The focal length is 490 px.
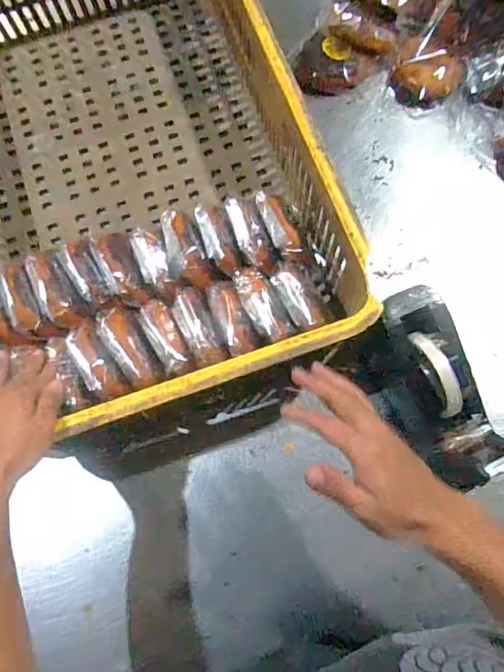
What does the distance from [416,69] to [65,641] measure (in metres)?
0.786

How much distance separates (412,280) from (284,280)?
0.629ft

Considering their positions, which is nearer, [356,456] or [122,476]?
[356,456]

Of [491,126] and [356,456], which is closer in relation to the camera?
[356,456]

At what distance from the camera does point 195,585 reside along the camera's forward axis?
1.704 feet

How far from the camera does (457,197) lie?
623mm

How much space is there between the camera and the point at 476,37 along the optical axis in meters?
0.613

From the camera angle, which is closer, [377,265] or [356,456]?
[356,456]

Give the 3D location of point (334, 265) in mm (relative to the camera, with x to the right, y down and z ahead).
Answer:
(92, -79, 544)

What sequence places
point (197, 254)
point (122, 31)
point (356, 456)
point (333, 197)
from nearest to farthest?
point (356, 456) < point (333, 197) < point (197, 254) < point (122, 31)

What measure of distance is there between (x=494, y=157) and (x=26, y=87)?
649 mm

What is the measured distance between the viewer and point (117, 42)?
2.280 ft

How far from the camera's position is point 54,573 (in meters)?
0.515

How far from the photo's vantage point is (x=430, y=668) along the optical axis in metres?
0.337

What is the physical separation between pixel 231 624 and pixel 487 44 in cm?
75.4

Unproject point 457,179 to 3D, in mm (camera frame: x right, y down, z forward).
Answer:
(267, -204, 626)

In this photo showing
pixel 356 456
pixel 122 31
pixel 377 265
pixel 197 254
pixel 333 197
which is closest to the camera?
pixel 356 456

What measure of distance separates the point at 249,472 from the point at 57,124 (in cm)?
53.0

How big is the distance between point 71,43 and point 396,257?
0.559 m

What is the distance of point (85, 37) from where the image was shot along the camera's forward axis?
702 millimetres

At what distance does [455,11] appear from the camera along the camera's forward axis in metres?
0.609

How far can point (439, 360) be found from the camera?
1.474 feet

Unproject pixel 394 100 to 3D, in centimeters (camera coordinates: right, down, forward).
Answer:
(19.3, -31.9, 65.2)
